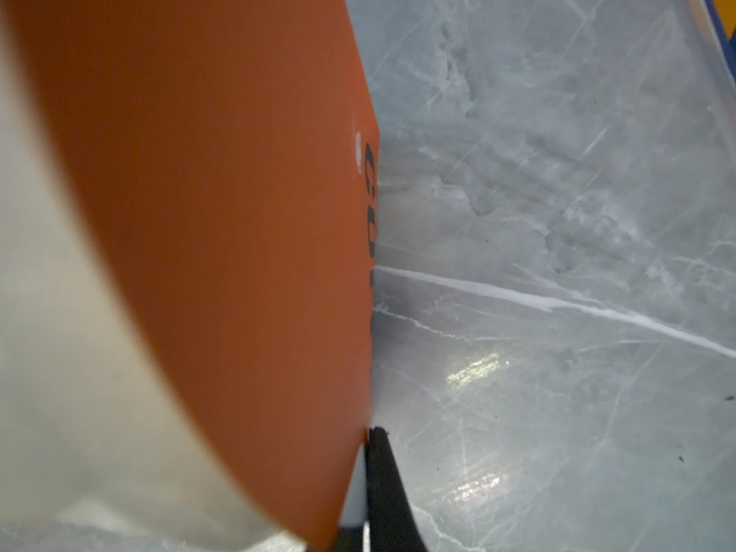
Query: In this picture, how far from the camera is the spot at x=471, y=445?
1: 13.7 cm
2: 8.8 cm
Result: 1
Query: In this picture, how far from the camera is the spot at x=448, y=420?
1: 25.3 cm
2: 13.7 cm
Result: 2
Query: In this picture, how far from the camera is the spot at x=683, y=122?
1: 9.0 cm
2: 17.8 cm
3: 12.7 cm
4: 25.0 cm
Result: 3
